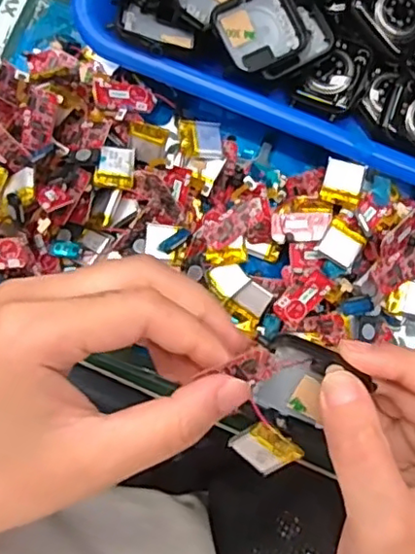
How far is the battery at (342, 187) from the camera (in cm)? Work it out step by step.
Endpoints: (352, 162), (340, 208)
True size: about 2.3 cm
Size in the image = sqrt((352 - 340)^2 + (208 - 162)^2) = 48 px
Focal length: about 610 px
Depth = focal length * true size / size in the image = 610 * 2.3 / 48 = 29.2 cm
